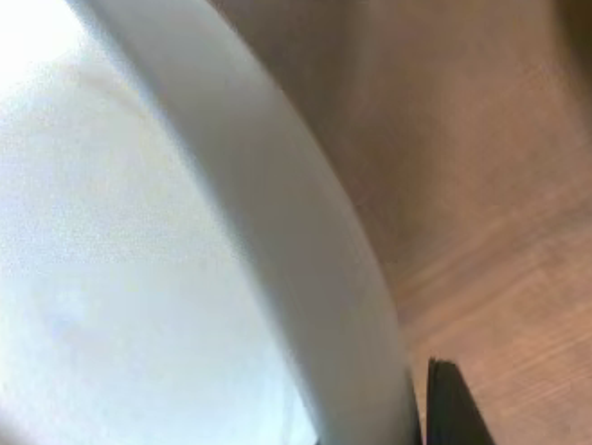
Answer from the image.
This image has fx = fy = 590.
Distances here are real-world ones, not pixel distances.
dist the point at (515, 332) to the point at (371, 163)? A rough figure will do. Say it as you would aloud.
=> nine centimetres
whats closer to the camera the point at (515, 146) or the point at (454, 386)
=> the point at (454, 386)
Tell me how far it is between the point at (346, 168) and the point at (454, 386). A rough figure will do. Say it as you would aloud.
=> nineteen centimetres
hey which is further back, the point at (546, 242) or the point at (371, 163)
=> the point at (371, 163)
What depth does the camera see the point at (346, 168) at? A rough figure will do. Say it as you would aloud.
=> twenty-six centimetres
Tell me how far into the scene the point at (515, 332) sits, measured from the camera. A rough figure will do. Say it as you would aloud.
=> twenty-two centimetres
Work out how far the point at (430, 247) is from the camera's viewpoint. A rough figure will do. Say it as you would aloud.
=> twenty-four centimetres
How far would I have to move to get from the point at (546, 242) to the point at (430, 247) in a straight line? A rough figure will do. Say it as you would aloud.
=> five centimetres
